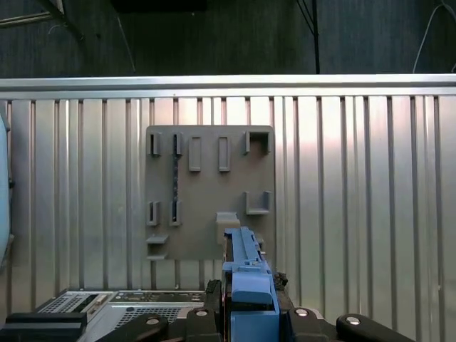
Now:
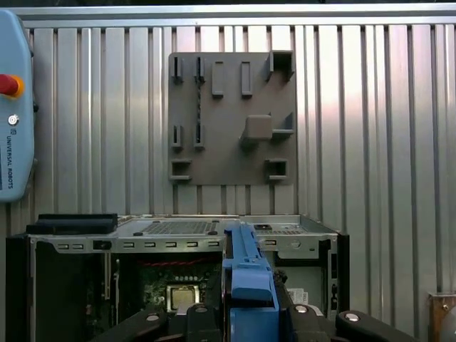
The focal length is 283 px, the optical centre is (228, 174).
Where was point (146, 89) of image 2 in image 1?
[123, 162]
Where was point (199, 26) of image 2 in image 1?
[177, 97]
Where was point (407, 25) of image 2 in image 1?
[386, 96]
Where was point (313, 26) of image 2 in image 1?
[293, 97]
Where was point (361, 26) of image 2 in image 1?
[341, 97]
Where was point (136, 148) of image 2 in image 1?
[114, 221]
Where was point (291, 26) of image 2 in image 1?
[270, 97]
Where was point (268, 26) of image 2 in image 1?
[246, 97]
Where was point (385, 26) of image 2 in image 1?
[364, 97]
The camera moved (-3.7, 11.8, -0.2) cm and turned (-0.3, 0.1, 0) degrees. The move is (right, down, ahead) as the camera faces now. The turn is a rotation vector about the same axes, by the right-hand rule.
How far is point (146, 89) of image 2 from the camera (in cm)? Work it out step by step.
In image 1: (123, 162)
Lens distortion: small
Without the rotation = (123, 162) rotated by (0.3, -0.1, 0) degrees = (122, 161)
Parallax in y = 161 - 89 = 72 px
Pixels from centre = 161 - 174 = -13 px
Depth = (focal length * move down - pixels from centre * move ahead) / parallax = (283 * 11.8 - (-13) * (-0.2)) / 72 = (3339.4 - 2.6) / 72 = 3336.8 / 72 = 46.3 cm
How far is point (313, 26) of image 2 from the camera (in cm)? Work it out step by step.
In image 1: (293, 97)
Lens distortion: small
Without the rotation = (293, 97) rotated by (0.3, -0.1, 0) degrees = (293, 95)
Parallax in y = 95 - 26 = 69 px
Pixels from centre = 95 - 174 = -79 px
Depth = (focal length * move down - pixels from centre * move ahead) / parallax = (283 * 11.8 - (-79) * (-0.2)) / 69 = (3339.4 - 15.8) / 69 = 3323.6 / 69 = 48.2 cm
